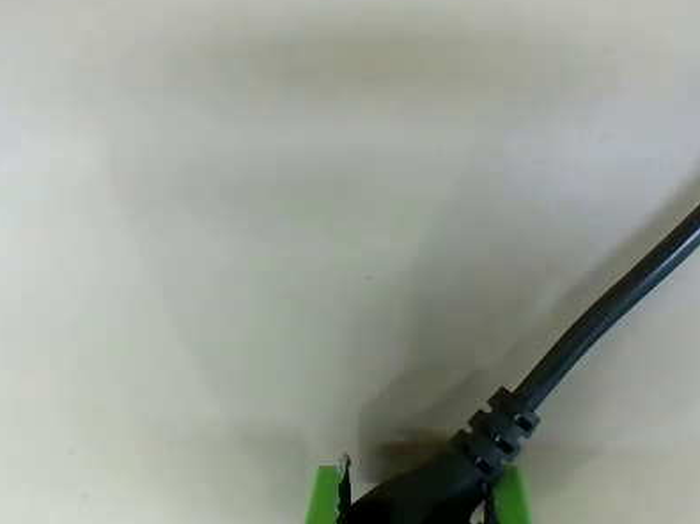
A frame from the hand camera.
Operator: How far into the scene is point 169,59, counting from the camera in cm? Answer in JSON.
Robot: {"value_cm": 15.2}
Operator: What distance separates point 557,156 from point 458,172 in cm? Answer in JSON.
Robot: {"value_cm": 2.3}
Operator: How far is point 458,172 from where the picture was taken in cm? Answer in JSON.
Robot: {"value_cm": 14.4}
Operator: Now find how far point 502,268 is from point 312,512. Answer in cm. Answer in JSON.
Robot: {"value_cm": 7.0}
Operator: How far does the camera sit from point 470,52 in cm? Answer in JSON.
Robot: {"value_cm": 13.8}
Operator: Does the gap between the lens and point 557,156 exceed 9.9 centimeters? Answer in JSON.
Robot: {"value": true}
